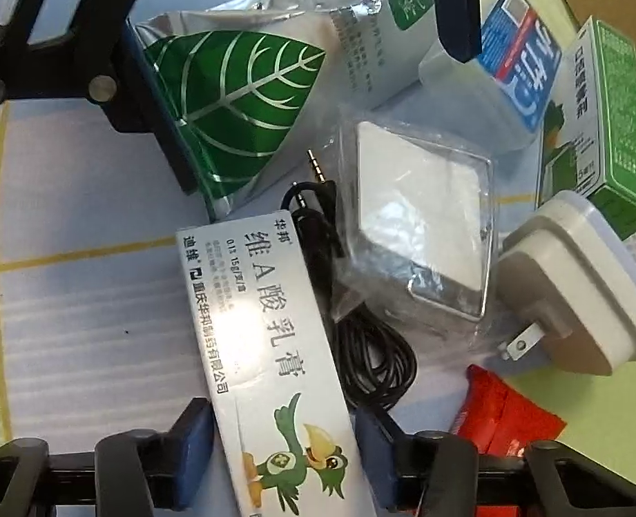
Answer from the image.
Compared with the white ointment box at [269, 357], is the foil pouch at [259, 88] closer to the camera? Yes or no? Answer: No.
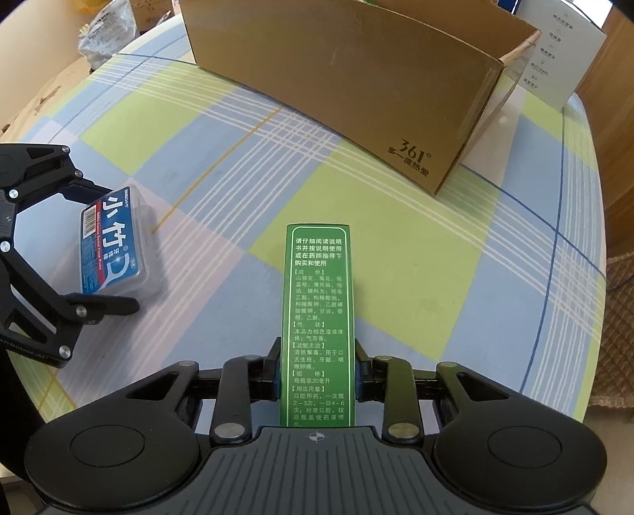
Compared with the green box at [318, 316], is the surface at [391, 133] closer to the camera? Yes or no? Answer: No.
